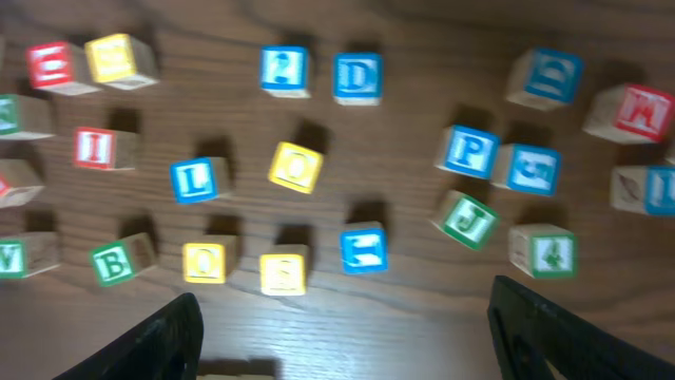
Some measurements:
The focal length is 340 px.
From the camera's view, which side of the wooden block at pixel (29,249) faces away from the wooden cube at pixel (542,244), left or right, so a sideways reach there won't hit the wooden cube at pixel (542,244)?
left
If this picture were projected onto a translucent screen, which side would the wooden block at pixel (29,249) be on for someone watching from behind it: left or right?
right
